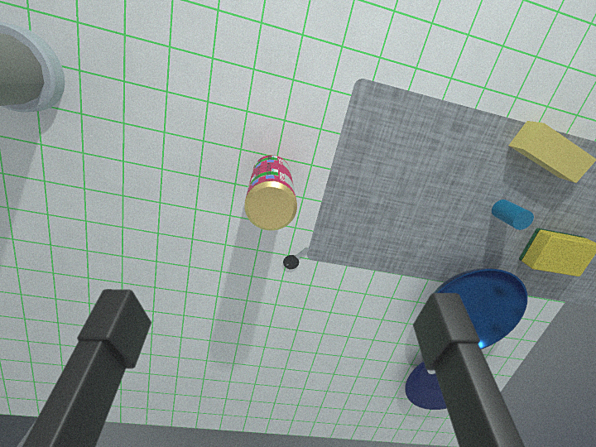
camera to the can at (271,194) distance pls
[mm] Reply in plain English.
295 millimetres, roughly.

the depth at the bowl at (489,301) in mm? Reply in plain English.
Depth: 542 millimetres.

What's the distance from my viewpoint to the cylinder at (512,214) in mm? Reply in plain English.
It's 431 millimetres away.

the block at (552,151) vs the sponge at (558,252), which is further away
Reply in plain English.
The sponge, it's more distant.

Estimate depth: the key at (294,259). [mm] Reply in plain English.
The camera is 478 millimetres from the key at (294,259).

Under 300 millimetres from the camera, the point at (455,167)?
No

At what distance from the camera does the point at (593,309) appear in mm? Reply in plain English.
It's 1745 millimetres away.

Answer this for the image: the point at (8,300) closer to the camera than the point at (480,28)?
No

